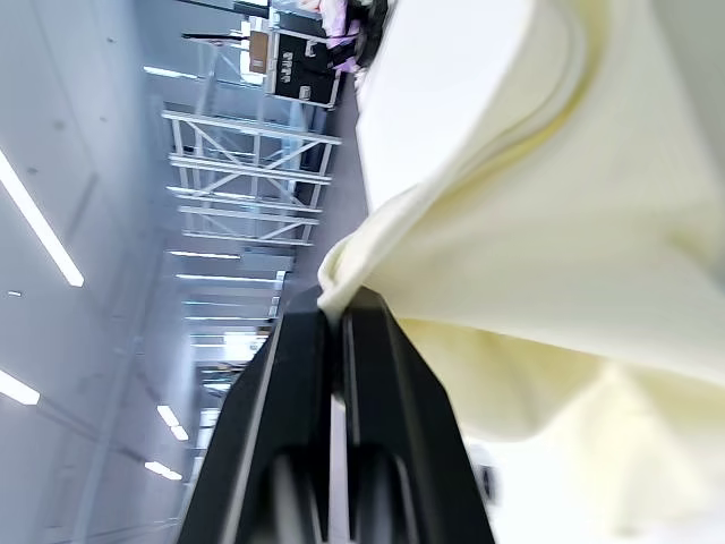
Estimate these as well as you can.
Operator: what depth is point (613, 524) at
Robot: 20.7 cm
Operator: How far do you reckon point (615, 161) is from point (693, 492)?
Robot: 17.2 cm
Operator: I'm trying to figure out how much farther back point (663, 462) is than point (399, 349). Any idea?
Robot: 11.7 cm
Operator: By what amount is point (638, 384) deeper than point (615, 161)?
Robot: 4.1 cm
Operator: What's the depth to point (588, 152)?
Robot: 13.3 cm
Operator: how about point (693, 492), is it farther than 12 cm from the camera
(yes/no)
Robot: Yes
